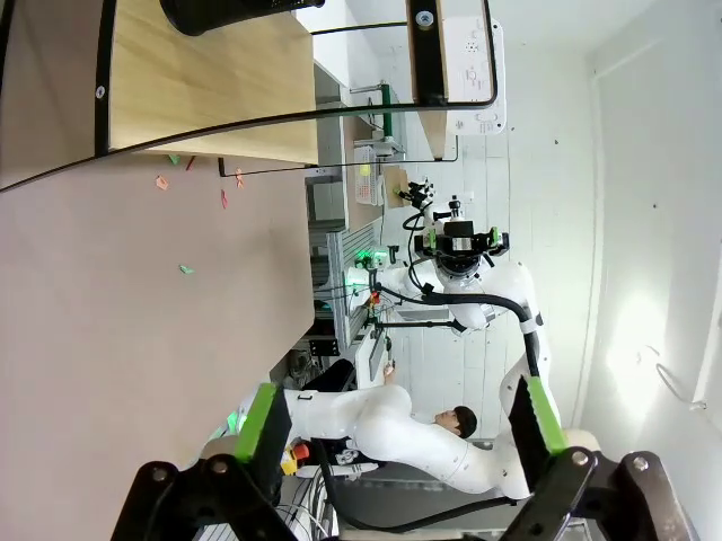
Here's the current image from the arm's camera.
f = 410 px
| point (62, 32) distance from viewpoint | 27 centimetres |
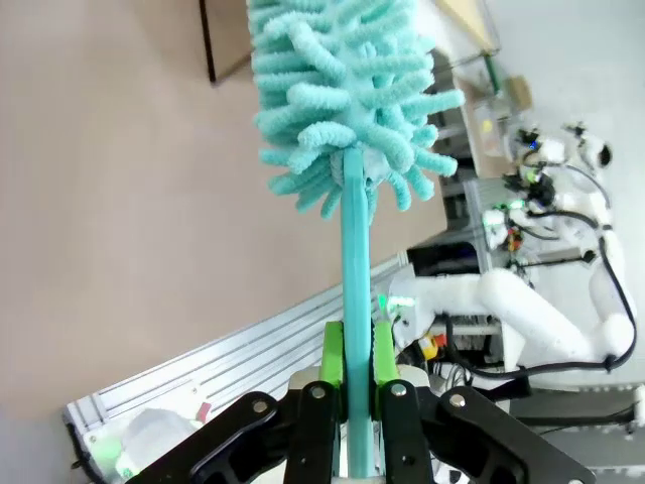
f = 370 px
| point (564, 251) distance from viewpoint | 224 centimetres |
